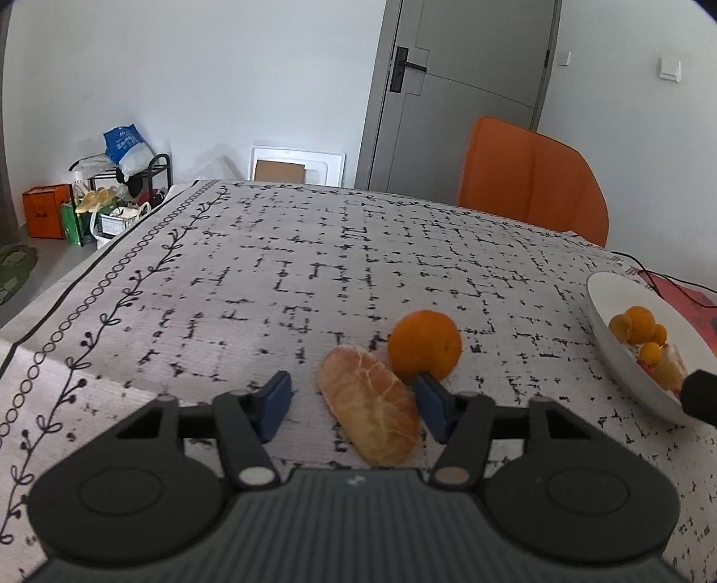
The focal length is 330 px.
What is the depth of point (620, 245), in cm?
91.0
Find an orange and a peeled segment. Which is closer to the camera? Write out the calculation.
Orange: at (424, 343), depth ≈ 17.2 cm
Peeled segment: at (374, 407), depth ≈ 13.2 cm
Comparison: 13.2 < 17.2
Closer: peeled segment
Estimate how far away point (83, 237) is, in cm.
149.8
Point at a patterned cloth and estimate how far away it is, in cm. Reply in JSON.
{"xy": [237, 284], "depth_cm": 23.0}
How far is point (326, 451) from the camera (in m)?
0.143
